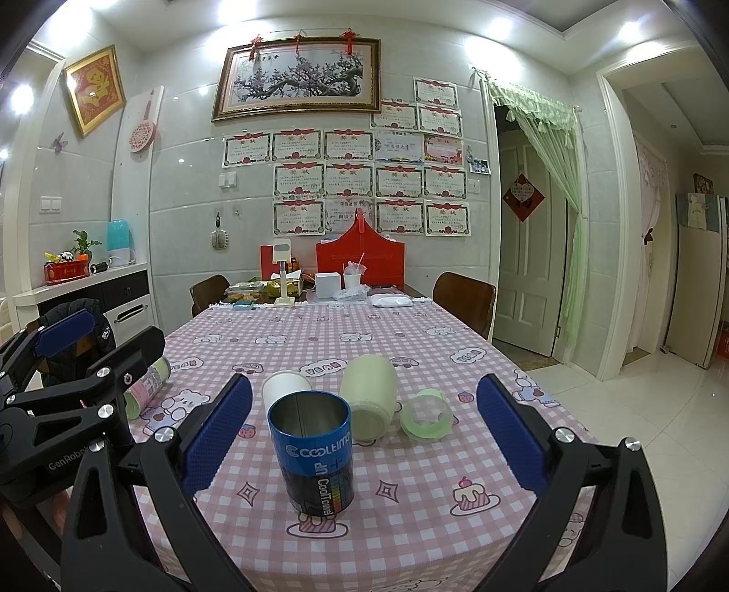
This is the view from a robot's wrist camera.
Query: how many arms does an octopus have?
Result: eight
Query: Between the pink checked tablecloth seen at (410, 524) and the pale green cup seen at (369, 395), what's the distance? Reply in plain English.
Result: In the real scene, the pink checked tablecloth seen at (410, 524) and the pale green cup seen at (369, 395) are separated by 156 millimeters, point to point.
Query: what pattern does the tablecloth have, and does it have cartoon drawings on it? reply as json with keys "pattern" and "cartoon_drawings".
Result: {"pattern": "checked", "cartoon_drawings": true}
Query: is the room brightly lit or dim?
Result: it's brightly lit, with glowing ceiling lights that look blown out.
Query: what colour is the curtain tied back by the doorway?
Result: light green
